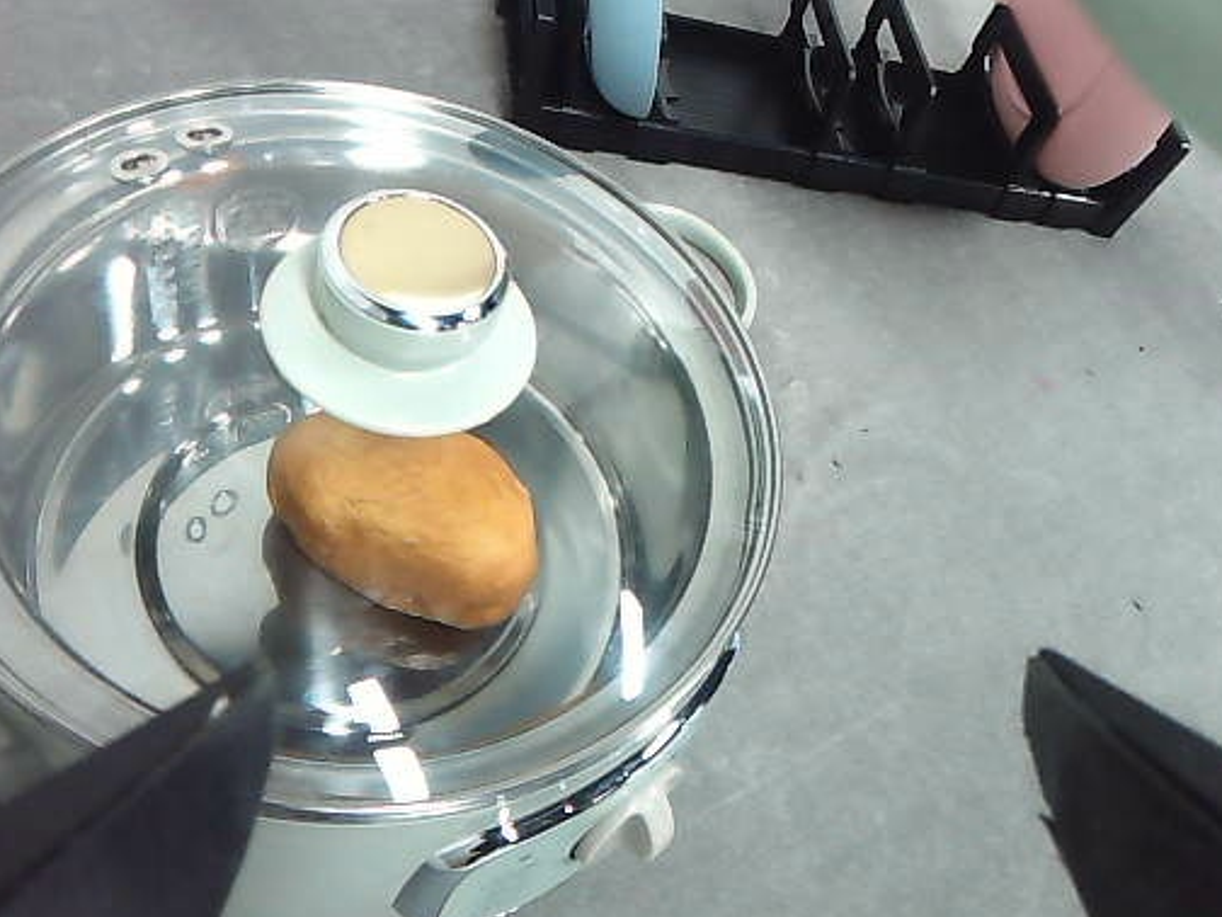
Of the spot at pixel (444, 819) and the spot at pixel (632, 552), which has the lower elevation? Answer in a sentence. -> The spot at pixel (632, 552) is lower.
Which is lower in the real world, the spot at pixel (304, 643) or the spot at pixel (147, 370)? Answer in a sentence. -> It's the spot at pixel (304, 643).
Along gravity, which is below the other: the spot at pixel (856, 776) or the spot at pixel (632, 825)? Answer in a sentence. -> It's the spot at pixel (856, 776).
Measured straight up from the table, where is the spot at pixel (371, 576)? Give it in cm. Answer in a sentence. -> It's 7.8 centimeters up.
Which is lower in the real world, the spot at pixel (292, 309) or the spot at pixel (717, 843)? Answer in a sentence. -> The spot at pixel (717, 843) is lower.
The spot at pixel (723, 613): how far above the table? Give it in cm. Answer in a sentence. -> It's 13.7 centimeters up.
